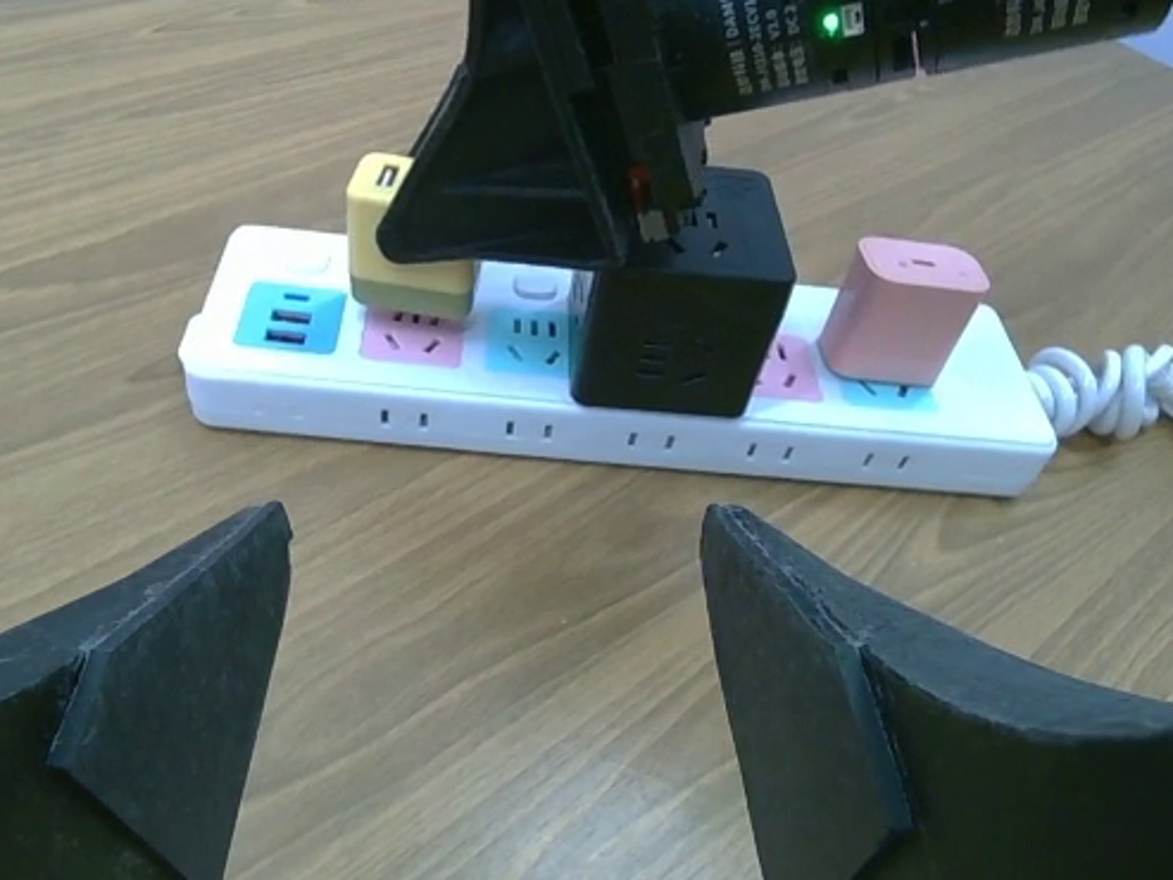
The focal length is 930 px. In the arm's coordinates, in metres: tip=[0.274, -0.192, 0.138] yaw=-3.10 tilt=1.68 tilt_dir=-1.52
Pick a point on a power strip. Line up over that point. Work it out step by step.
Power strip: pixel (284, 357)
Where the gripper would land: (459, 834)
Offset right in the picture ~ -0.064 m
Offset up in the picture ~ 0.134 m
Picture right, in the arm's axes = (cos(yaw), sin(yaw)) = (cos(-3.10), sin(-3.10)) = (-0.999, -0.042)
Picture up, in the arm's axes = (-sin(yaw), cos(yaw)) = (0.042, -0.999)
Move = offset right * picture right + offset up * picture up = -0.064 * (-0.999, -0.042) + 0.134 * (0.042, -0.999) = (0.070, -0.131) m
Goal = tip + move = (0.274, -0.192) + (0.070, -0.131) = (0.344, -0.323) m
Length of the move = sqrt(0.070**2 + (-0.131)**2) = 0.149 m
Lined up already (within 0.02 m)? 0.149 >= 0.02, so no
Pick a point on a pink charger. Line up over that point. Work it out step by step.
Pink charger: pixel (910, 298)
Where the gripper would land: (459, 834)
Offset right in the picture ~ 0.131 m
Offset up in the picture ~ 0.138 m
Picture right, in the arm's axes = (cos(yaw), sin(yaw)) = (cos(-3.10), sin(-3.10)) = (-0.999, -0.042)
Picture up, in the arm's axes = (-sin(yaw), cos(yaw)) = (0.042, -0.999)
Move = offset right * picture right + offset up * picture up = 0.131 * (-0.999, -0.042) + 0.138 * (0.042, -0.999) = (-0.125, -0.143) m
Goal = tip + move = (0.274, -0.192) + (-0.125, -0.143) = (0.149, -0.335) m
Length of the move = sqrt((-0.125)**2 + (-0.143)**2) = 0.190 m
Lined up already (within 0.02 m)? 0.190 >= 0.02, so no
